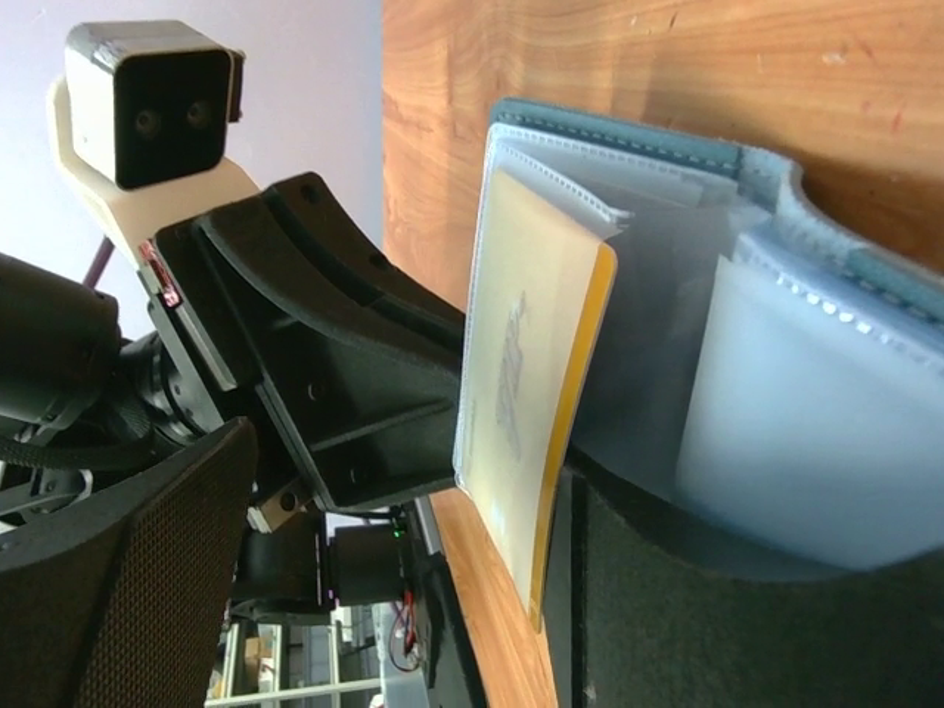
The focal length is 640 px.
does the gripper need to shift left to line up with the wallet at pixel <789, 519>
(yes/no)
No.
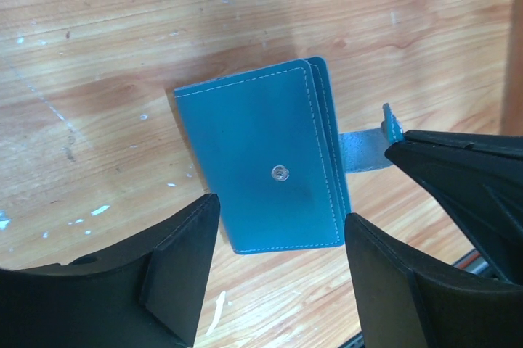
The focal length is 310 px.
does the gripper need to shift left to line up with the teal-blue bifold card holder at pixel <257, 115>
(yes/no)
Yes.
